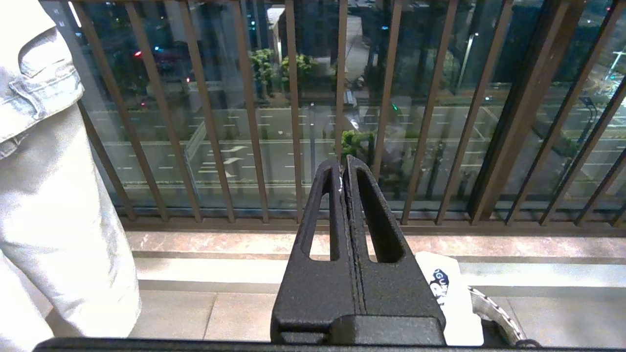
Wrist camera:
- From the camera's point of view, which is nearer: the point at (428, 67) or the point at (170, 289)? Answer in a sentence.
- Of the point at (170, 289) and the point at (428, 67), the one nearer the lens is the point at (428, 67).
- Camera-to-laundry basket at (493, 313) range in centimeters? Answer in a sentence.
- The scene depth at the laundry basket at (493, 313) is 89.9 cm.
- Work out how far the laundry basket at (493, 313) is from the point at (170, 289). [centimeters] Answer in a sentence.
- A straight line from the laundry basket at (493, 313) to the point at (170, 289) would be 120.2 cm long.
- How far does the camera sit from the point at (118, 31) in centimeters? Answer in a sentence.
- Along the camera's viewing axis, the point at (118, 31) is 79.8 cm out.
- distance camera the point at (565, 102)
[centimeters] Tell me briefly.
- The depth of the point at (565, 102) is 88.1 cm.
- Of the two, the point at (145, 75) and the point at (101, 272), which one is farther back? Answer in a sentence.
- Checking the point at (145, 75) against the point at (101, 272), the farther from the camera turns out to be the point at (145, 75).
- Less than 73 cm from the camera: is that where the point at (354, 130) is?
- No
